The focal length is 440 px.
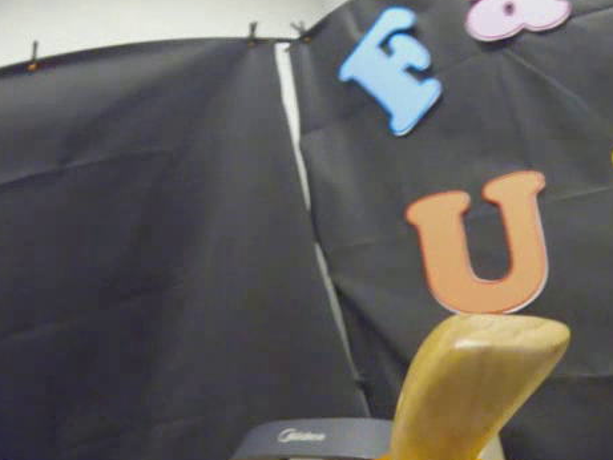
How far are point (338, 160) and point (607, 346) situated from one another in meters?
0.812

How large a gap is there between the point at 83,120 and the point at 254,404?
0.997 metres

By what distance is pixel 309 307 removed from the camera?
1.092 metres

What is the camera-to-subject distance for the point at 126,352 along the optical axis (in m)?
0.980

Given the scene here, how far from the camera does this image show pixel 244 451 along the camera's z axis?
26.9 centimetres

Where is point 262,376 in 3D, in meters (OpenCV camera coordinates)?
(-0.131, 0.431, 1.076)

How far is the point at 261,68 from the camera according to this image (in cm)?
130.7

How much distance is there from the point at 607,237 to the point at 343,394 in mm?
763

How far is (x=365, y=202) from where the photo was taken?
1.039 meters

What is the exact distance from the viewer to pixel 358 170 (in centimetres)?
105.6

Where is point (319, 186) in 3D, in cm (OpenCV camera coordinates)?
(3.3, -13.3, 116.6)

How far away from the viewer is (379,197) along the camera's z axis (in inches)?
39.60

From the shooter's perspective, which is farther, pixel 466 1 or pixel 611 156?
pixel 466 1

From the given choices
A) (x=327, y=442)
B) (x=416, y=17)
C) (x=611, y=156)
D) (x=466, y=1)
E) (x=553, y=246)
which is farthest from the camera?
(x=416, y=17)

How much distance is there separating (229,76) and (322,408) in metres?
1.137

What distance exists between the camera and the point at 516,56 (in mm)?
739

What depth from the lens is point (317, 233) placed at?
120.6cm

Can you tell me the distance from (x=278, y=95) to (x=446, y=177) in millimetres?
665

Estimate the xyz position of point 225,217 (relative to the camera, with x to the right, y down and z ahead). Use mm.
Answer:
(-222, -42, 1152)

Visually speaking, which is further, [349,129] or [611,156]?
[349,129]

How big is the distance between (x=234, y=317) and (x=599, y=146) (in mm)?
955

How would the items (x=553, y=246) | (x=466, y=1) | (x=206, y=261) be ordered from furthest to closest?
(x=206, y=261) → (x=466, y=1) → (x=553, y=246)

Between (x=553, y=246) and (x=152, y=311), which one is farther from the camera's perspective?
(x=152, y=311)
